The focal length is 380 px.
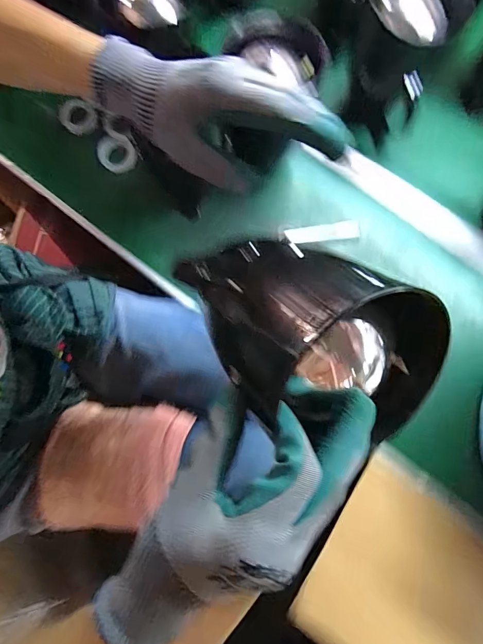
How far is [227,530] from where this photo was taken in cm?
19.4

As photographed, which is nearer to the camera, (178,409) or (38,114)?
(178,409)

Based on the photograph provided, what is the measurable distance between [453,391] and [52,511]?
22.94 inches

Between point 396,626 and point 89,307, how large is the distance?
51.8cm

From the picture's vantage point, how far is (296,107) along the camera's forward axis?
0.843 ft

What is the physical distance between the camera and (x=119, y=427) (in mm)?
466

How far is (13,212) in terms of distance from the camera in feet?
2.950

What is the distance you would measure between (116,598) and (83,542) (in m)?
0.455

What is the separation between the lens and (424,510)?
1.618 feet

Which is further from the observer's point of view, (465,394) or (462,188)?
(462,188)

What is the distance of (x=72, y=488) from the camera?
0.442 m

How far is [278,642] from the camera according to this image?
0.688 metres

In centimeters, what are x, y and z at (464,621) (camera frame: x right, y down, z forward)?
(25.9, 34.8, 44.6)

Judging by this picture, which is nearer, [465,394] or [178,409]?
[178,409]

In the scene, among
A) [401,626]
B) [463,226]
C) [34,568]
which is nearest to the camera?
[401,626]

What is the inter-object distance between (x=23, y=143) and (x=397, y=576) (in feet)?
2.741

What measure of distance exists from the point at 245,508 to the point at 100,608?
11.2 cm

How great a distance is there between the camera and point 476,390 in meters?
0.582

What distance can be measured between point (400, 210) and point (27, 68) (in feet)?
1.751

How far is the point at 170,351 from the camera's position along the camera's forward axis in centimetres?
46.0

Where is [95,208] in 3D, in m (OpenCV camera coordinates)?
(-0.256, -0.198, 0.674)

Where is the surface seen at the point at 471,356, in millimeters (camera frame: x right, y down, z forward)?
(353, 53, 589)

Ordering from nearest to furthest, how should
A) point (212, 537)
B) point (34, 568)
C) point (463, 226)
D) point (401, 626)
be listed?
point (212, 537) → point (401, 626) → point (34, 568) → point (463, 226)
